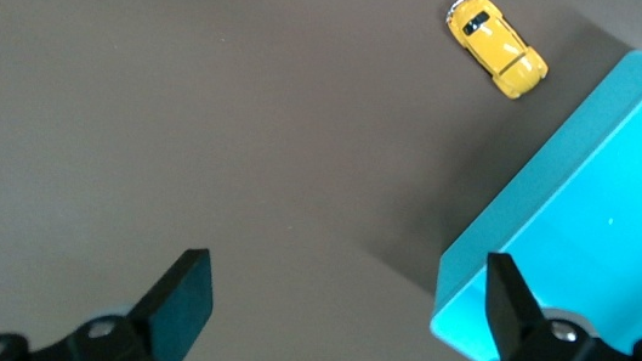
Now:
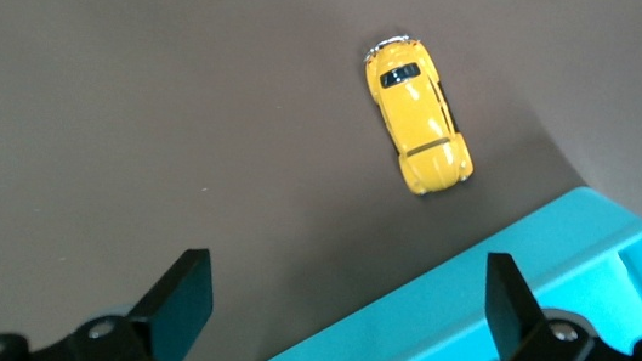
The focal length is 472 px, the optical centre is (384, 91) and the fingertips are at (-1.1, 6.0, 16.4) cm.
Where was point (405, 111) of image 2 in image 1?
[488, 46]
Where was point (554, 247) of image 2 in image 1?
[619, 100]
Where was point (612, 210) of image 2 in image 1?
out of view
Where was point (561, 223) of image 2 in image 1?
[620, 82]
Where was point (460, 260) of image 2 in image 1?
[560, 133]
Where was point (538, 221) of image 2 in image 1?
[605, 87]
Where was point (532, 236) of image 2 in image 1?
[603, 98]
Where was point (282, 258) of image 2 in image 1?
[434, 176]
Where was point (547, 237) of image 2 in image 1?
[614, 95]
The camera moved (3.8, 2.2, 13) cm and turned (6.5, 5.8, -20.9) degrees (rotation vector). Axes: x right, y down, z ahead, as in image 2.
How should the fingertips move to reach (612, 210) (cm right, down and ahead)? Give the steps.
In image 1: out of view, so can't triangulate
Depth ≈ 27.6 cm
Right of the camera ≈ 13.5 cm
Down from the camera ≈ 7.0 cm
Offset = (right, down, depth) - fingertips = (13.5, 7.0, 27.6) - (-1.1, 6.0, 16.4) = (14.6, 1.0, 11.2) cm
Between the fingers? no
